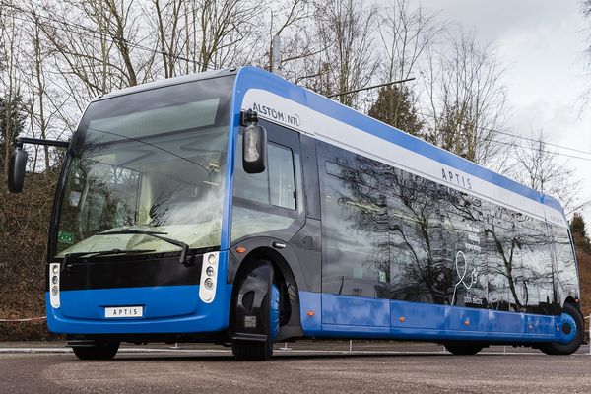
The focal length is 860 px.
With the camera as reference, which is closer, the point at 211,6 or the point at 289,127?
the point at 289,127

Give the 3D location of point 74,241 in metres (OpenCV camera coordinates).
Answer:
(-2.58, 0.52, 10.03)

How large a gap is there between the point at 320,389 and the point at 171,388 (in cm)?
101

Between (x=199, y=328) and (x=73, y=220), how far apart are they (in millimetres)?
2217

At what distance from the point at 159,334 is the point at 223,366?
1.35 m

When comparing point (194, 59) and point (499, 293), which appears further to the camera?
point (194, 59)

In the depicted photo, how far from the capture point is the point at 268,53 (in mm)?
26250

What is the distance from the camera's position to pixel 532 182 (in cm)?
4866

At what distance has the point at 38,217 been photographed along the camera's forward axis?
27.6 m

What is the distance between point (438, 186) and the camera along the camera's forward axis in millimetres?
14477

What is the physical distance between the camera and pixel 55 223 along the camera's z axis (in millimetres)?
10266

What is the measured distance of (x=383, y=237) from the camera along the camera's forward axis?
1236cm

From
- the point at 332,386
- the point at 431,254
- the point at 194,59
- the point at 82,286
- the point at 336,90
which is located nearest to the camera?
the point at 332,386

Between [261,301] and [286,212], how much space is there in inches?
49.7

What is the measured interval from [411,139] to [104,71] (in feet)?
43.9

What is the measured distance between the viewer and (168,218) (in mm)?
9555

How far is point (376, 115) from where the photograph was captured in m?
33.3

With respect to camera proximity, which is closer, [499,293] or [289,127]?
[289,127]

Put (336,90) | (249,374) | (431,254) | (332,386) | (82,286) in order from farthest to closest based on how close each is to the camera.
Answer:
(336,90) → (431,254) → (82,286) → (249,374) → (332,386)

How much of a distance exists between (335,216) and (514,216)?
7070mm

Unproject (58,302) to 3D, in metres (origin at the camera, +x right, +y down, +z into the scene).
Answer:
(-2.76, 1.23, 10.01)

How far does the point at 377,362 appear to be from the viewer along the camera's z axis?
1008cm

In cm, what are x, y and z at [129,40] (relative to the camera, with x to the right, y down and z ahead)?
(-487, -458, 2523)
